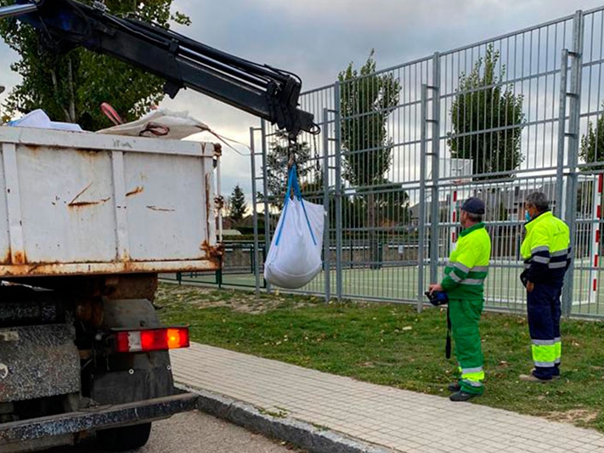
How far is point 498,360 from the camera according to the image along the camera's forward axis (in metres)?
6.42

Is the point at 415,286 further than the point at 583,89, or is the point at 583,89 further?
the point at 415,286

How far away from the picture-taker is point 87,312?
409 cm

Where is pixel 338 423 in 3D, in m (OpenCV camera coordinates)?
(0.29, 1.57, 4.73)

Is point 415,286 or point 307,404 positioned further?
point 415,286

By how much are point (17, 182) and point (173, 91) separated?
2468 millimetres

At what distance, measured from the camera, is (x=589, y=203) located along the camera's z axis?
25.5 feet

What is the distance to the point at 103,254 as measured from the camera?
3.69 meters

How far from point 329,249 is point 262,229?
4202 millimetres

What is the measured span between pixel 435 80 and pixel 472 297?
16.7 feet

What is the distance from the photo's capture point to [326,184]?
36.5ft

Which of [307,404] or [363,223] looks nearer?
[307,404]

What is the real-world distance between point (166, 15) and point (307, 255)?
407 inches

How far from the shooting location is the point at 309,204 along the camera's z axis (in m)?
7.16

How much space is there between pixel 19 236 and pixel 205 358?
4.42 metres

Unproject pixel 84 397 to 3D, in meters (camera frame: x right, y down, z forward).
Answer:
(-1.46, 1.15, 4.00)

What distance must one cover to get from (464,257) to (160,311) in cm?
818

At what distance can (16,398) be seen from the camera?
143 inches

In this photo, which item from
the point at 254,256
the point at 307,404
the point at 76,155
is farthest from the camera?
the point at 254,256

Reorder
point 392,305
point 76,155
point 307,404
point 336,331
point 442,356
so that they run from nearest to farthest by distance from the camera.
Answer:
point 76,155 → point 307,404 → point 442,356 → point 336,331 → point 392,305

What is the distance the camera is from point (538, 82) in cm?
823

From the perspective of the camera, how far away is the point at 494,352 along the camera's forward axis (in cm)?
678

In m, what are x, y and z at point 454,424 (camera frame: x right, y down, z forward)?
(1.17, 1.53, 4.57)
